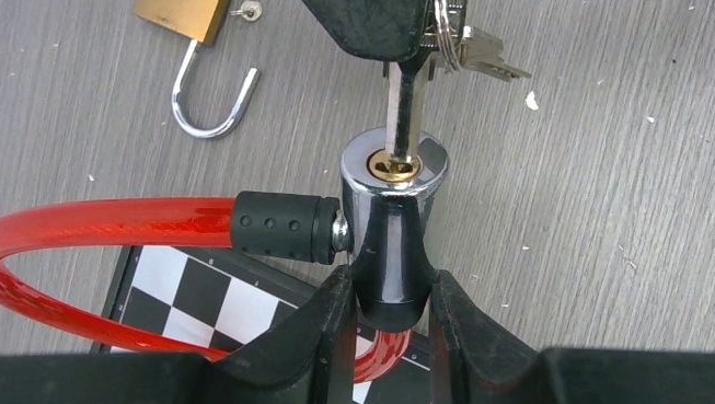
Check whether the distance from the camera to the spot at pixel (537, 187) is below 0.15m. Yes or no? No
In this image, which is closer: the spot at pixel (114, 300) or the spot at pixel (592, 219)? The spot at pixel (592, 219)
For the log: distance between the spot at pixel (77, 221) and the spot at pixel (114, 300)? 0.230m
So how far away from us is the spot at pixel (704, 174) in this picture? 0.229m
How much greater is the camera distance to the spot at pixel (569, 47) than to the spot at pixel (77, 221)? 0.123m
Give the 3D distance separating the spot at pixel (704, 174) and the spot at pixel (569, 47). 0.098m
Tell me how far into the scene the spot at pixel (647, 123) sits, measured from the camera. 0.241m
